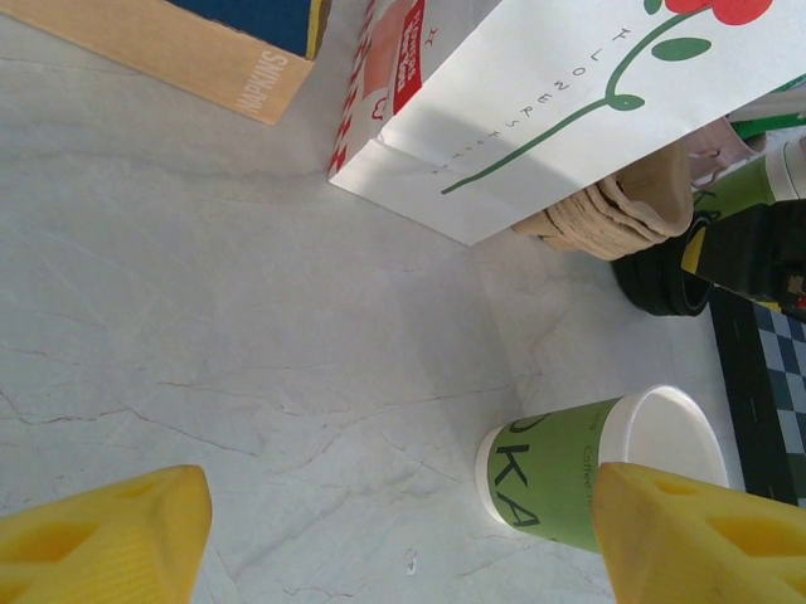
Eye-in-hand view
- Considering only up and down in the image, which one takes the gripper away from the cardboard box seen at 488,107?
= down
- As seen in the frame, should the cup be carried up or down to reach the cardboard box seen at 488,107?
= up
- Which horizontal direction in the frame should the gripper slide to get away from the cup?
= left
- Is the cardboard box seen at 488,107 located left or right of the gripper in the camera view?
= right
